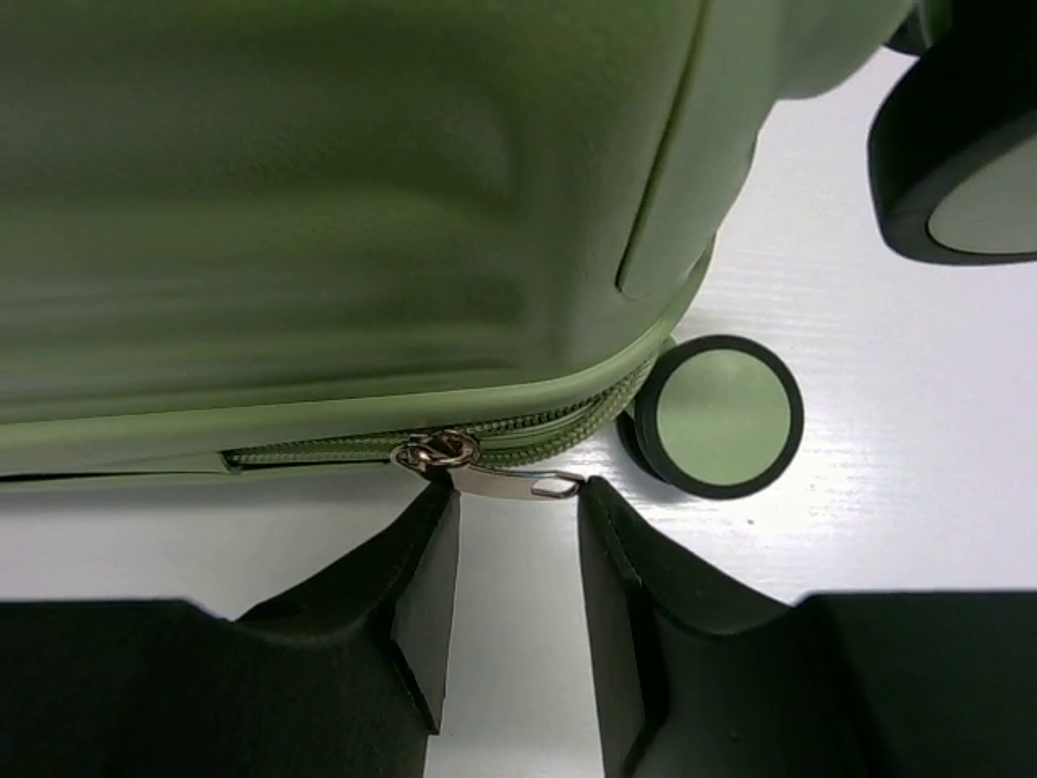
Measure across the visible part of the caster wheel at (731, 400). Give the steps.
True span ~ 5.5 cm
Endpoints: (674, 485), (767, 348)
Span in the image = sqrt((767 - 674)**2 + (485 - 348)**2) = 166 px
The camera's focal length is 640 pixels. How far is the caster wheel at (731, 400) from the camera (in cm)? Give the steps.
Depth = focal length * true span / span in the image = 640 * 5.5 / 166 = 21.2 cm
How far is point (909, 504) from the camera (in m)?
0.25
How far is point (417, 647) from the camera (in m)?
0.09
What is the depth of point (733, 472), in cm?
20.7
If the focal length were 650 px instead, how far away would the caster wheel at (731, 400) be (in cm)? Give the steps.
Depth = focal length * true span / span in the image = 650 * 5.5 / 166 = 21.5 cm
